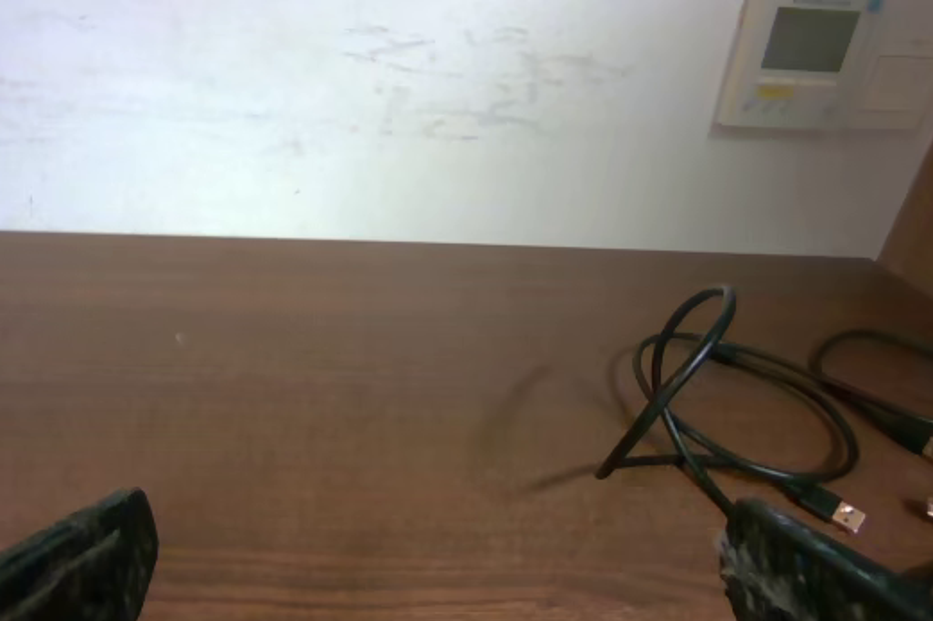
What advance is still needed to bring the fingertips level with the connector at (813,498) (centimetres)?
18.6
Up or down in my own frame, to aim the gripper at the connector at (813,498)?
down
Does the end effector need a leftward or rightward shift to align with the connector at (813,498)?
right
